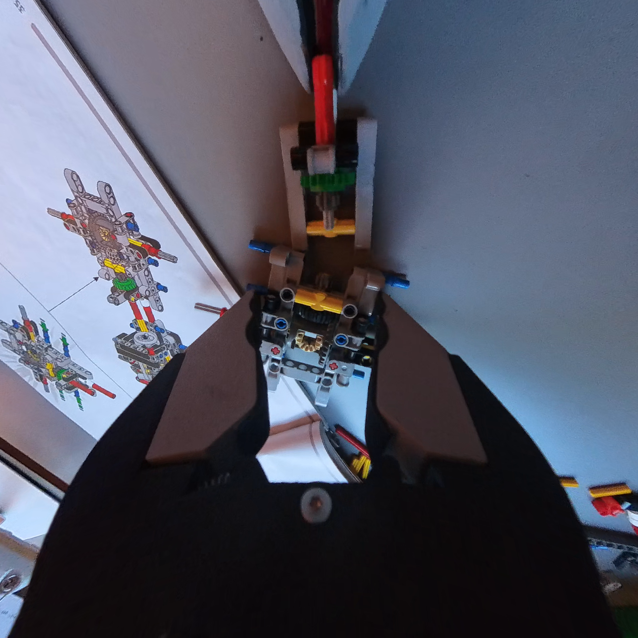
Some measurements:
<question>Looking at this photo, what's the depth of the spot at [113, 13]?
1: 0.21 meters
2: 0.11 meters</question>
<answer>2</answer>
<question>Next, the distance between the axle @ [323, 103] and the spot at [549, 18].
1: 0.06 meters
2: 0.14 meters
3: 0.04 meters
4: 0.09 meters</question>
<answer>4</answer>
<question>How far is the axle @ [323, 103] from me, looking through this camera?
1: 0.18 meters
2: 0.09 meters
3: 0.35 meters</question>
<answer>2</answer>
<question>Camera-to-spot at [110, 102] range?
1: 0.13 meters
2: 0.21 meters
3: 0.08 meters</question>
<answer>1</answer>
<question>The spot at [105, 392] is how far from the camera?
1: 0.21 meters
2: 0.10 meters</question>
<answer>1</answer>
